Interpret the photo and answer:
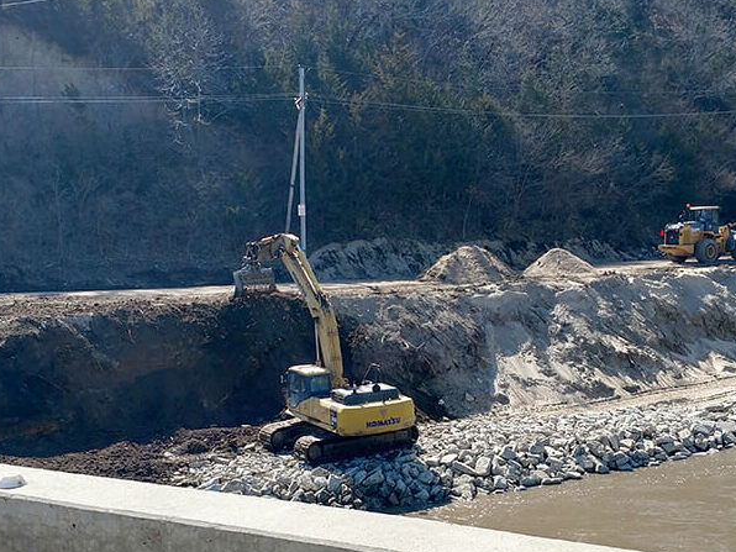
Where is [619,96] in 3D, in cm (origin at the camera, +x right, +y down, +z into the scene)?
(1300, -926, 4662)

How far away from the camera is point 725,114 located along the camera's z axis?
5122 cm

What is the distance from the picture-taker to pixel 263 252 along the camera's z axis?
2029 cm

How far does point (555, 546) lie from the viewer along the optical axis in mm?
4954

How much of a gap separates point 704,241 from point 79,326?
22.6m

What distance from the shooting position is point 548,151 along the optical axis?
135 feet

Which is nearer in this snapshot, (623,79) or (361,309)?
(361,309)

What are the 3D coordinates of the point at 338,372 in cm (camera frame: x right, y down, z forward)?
(-56, 190, 1823)

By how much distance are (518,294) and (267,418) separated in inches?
335

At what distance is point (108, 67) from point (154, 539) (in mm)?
37004

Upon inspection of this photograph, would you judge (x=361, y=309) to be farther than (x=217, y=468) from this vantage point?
Yes

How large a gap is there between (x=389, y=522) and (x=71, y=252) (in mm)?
30434

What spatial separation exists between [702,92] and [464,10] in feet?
48.1

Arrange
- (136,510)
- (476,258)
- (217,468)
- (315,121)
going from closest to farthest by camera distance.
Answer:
1. (136,510)
2. (217,468)
3. (476,258)
4. (315,121)

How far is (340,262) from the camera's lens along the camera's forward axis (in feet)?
109

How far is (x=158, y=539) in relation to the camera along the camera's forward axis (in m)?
5.63

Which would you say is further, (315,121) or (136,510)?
(315,121)

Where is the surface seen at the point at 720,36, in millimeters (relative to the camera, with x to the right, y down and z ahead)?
(21995, -14949, 55866)

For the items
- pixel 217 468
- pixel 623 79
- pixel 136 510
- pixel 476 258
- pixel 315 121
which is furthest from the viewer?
pixel 623 79

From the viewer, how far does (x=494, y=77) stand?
4505 cm

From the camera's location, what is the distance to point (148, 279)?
104 feet

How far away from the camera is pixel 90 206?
35066 millimetres

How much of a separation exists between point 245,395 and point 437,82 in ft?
86.4
